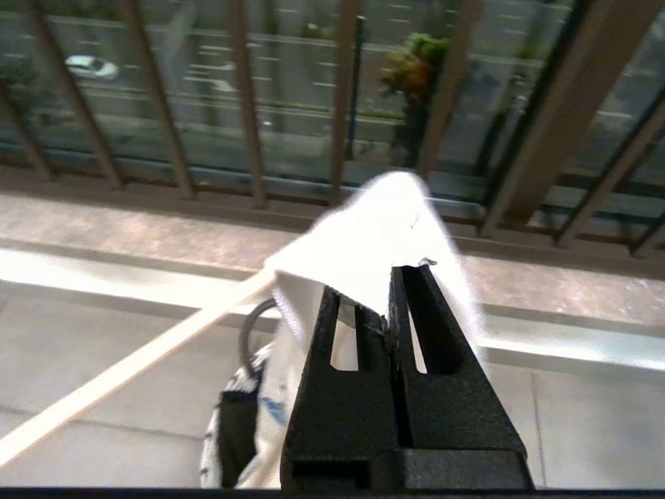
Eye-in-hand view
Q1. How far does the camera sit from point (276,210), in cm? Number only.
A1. 81.0

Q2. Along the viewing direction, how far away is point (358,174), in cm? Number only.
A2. 73.7

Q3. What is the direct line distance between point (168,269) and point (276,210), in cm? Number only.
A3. 21.9

